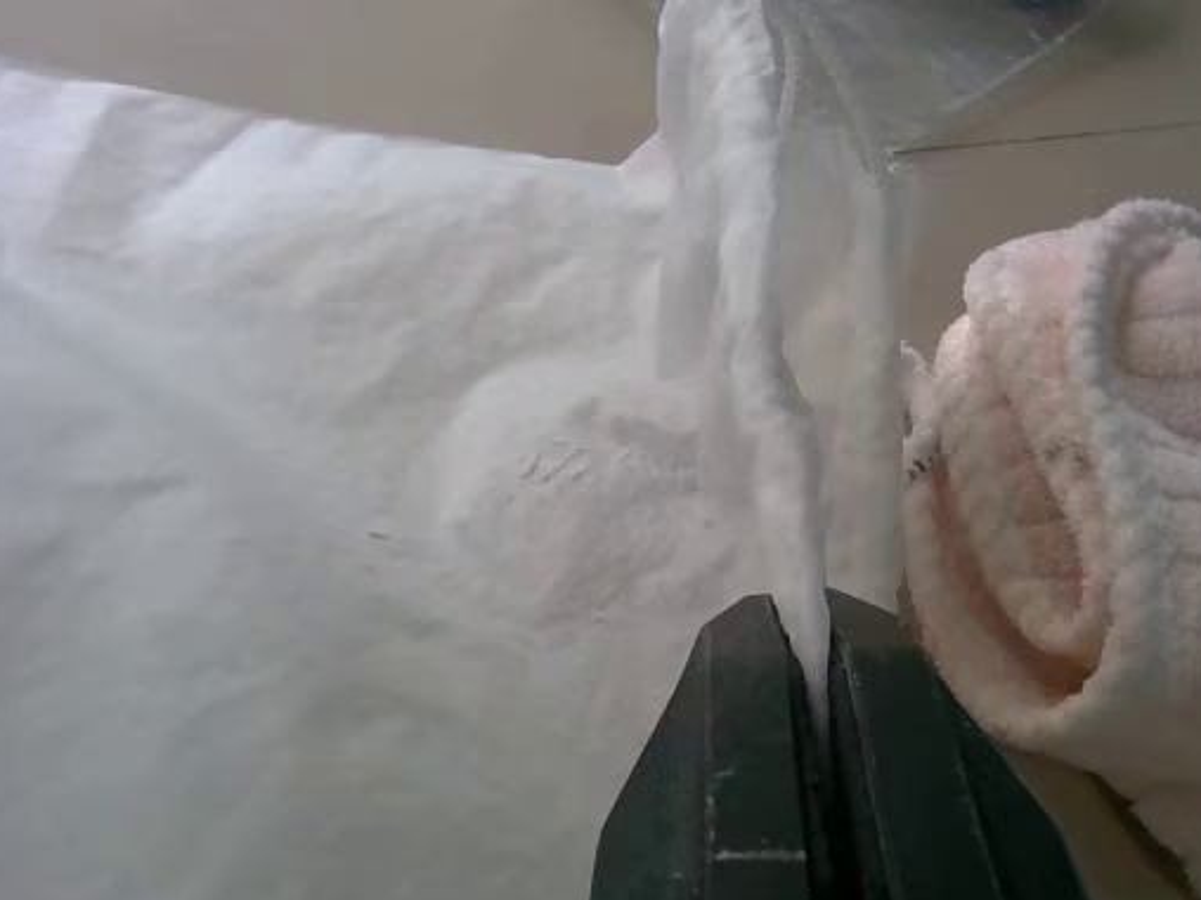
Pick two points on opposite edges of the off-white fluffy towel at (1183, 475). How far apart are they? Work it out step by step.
True size ≈ 11.8 cm
Opposite edges: (1183, 209), (1183, 861)
Size in pixels = 861 − 209 = 652 px
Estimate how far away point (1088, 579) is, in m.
0.140
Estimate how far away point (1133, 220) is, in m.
0.160
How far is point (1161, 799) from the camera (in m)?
0.161
